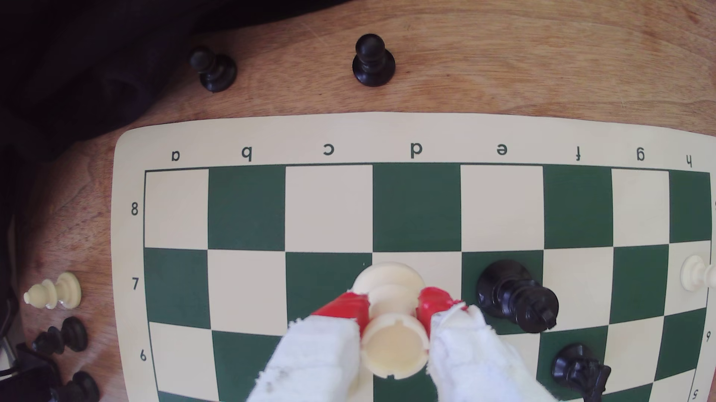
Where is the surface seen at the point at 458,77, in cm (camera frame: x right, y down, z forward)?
(3.7, -6.0, 19.8)

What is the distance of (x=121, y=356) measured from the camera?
201 mm

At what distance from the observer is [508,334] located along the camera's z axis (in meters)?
0.193

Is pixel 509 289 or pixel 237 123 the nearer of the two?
pixel 509 289

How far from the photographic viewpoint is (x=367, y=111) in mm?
199

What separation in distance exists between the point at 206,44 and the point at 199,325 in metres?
0.140

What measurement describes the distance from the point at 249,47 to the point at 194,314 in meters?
0.131

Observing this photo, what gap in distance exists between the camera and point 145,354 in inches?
7.88

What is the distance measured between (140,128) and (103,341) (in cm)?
12.0

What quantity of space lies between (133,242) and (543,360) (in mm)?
207

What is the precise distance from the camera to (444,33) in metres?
0.199

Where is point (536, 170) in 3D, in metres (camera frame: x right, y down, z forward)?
(0.071, -0.018, 0.195)

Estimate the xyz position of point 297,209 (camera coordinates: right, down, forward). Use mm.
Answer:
(-34, 0, 199)

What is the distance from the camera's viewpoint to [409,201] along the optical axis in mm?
197

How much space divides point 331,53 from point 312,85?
0.69 inches

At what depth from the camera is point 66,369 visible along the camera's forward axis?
0.672ft

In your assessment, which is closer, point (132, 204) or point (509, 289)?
point (509, 289)

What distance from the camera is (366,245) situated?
0.197 metres

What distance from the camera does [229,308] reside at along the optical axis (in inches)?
7.82

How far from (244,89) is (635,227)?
7.87 inches
